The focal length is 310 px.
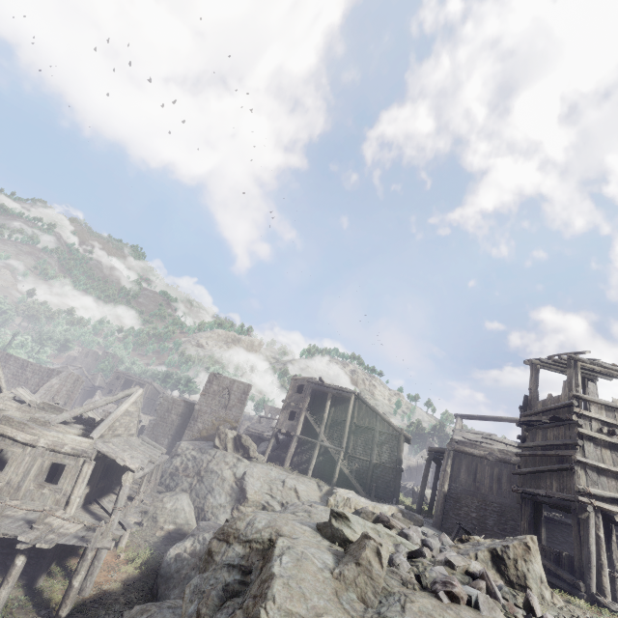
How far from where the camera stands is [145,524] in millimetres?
20922

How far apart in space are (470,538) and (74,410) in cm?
2046

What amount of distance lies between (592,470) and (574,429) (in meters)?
1.41

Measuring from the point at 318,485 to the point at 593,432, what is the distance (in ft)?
66.8

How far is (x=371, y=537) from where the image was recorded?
20.2 feet

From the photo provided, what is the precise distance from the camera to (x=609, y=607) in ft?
30.0

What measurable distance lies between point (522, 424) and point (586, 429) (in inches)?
108

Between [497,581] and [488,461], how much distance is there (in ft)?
52.8

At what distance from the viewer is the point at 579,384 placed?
12594mm

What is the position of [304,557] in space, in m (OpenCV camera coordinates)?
(-0.08, 4.67, 5.80)

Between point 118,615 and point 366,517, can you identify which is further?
point 118,615

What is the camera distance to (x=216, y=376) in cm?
4256

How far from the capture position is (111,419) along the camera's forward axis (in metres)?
16.9

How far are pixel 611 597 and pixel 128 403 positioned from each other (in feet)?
73.5

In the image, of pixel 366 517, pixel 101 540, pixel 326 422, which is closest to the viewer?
pixel 366 517

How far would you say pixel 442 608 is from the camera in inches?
209

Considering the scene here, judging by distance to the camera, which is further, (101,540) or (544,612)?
(101,540)

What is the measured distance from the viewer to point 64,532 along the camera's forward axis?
1284cm

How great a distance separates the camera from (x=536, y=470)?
1284cm

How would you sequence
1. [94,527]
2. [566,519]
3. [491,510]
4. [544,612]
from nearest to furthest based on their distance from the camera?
[544,612], [94,527], [566,519], [491,510]

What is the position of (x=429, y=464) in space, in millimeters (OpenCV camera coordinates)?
(10097, 13098, 25953)

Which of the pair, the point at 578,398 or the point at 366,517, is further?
the point at 578,398

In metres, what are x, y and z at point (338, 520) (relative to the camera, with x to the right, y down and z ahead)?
(0.75, 5.40, 7.87)
